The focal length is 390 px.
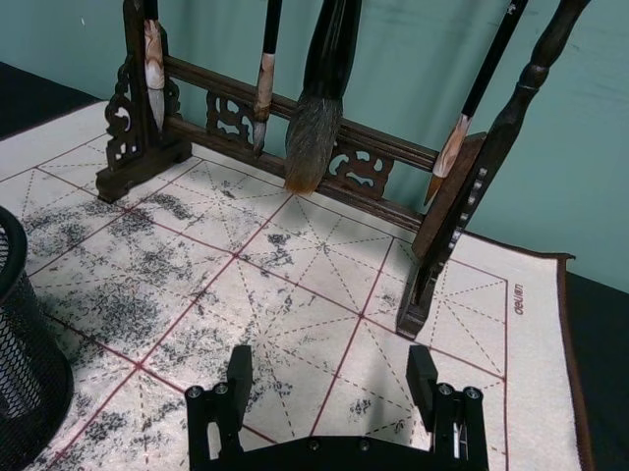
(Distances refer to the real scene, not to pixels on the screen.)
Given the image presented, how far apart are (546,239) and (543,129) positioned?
103 mm

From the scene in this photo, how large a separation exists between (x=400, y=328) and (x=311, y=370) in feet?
0.224

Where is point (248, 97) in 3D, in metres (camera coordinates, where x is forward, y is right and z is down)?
(0.259, -0.043, -0.093)

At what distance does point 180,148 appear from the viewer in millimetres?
357

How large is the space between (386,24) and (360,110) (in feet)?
0.237

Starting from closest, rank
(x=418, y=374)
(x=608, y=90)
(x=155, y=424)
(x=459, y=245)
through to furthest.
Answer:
(x=418, y=374) → (x=155, y=424) → (x=608, y=90) → (x=459, y=245)

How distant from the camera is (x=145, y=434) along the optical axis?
18.6 cm

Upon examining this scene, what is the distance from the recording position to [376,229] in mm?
341

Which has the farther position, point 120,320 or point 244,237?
point 244,237

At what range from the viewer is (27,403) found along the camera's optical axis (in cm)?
15.9

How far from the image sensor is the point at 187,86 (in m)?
0.367

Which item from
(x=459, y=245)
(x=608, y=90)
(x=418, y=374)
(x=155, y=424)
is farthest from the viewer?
(x=459, y=245)

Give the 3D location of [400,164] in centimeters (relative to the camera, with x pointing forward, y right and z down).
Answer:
(36.5, 8.3, -6.7)

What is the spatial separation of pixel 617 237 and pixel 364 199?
0.774 feet

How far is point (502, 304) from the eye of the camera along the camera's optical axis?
296 millimetres

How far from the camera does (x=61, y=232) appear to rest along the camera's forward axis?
27.4 centimetres

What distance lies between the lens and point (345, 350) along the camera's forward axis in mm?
241

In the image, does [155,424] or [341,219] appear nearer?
[155,424]

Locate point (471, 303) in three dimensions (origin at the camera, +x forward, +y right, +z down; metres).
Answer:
(0.292, 0.120, 0.052)

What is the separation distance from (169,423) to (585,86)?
351mm

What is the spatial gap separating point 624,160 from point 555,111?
0.066 meters

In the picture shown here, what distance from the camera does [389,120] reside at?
346 millimetres
